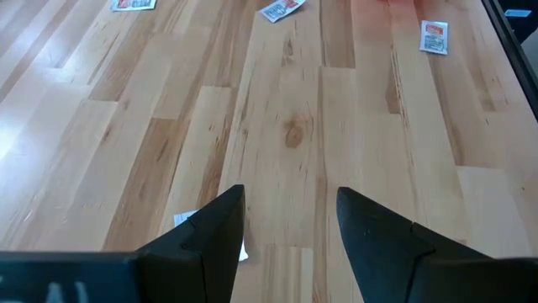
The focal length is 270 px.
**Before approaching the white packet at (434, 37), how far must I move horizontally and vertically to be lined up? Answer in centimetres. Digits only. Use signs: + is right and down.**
(19.9, -7.7)

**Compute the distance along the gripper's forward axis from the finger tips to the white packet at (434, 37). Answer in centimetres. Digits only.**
28.2

